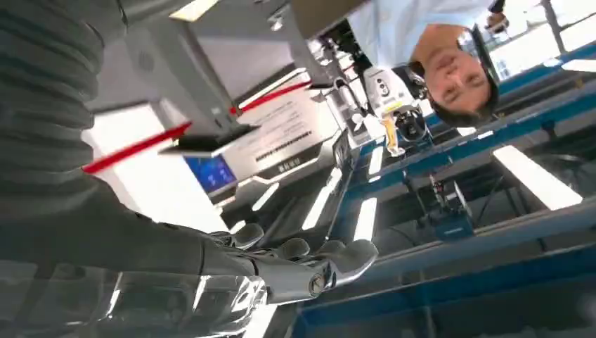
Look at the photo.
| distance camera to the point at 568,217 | 72.8in. |
